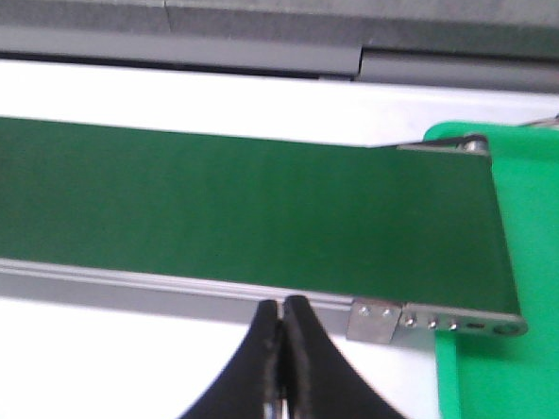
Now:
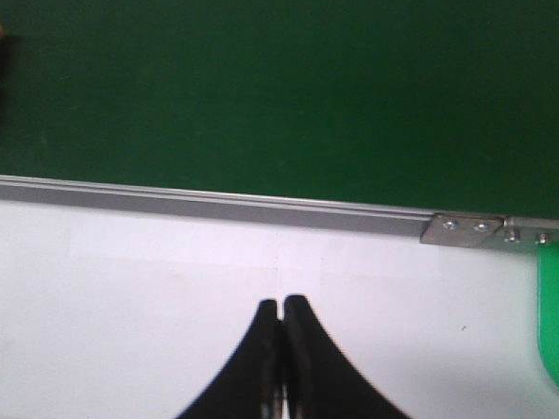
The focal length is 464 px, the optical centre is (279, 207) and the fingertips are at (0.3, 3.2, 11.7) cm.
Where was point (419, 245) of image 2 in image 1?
[347, 342]
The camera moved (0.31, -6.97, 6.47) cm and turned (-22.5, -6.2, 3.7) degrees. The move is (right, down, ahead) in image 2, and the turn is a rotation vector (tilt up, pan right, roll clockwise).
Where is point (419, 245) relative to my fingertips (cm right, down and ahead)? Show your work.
Match in image 1: (347, 342)
Lens distortion: small
Without the rotation = (347, 342) rotated by (22.5, 6.2, -3.7) degrees = (399, 151)
Disparity in y = 151 − 245 = -94 px
Pixels from centre = 151 − 207 = -56 px
Depth = (focal length × move down − pixels from centre × move ahead) ÷ disparity = (464 × (-6.97) − (-56) × 6.47) ÷ (-94) = (-3234.08 − (-362.32)) ÷ (-94) = -2871.76 ÷ (-94) = 30.6 cm
Right of the camera = (x − centre x) × depth ÷ focal length = (419 − 279) × 30.6 ÷ 464 = 9.2 cm
Down from the camera = (y − centre y) × depth ÷ focal length = (245 − 207) × 30.6 ÷ 464 = 2.5 cm
Offset = (right, down, depth) − fingertips = (9.2, 2.5, 30.6) − (0.3, 3.2, 11.7) = (8.9, -0.7, 18.9) cm
Between the fingers? no
